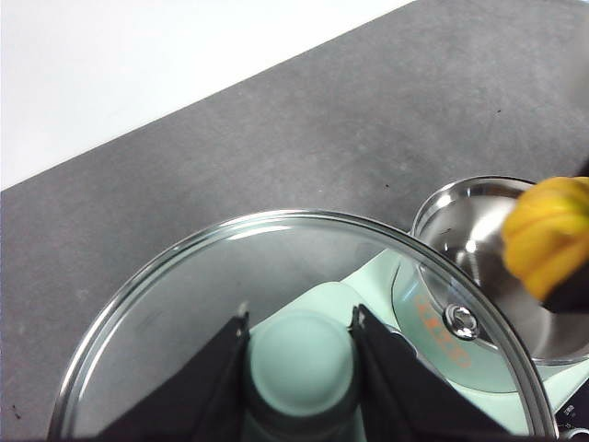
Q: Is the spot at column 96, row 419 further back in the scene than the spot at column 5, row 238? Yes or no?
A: no
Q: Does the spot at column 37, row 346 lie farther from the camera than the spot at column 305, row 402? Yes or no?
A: yes
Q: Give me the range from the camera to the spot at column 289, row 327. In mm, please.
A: 103 millimetres
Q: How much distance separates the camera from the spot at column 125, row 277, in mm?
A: 459 millimetres
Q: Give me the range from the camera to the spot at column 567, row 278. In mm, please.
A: 227 millimetres
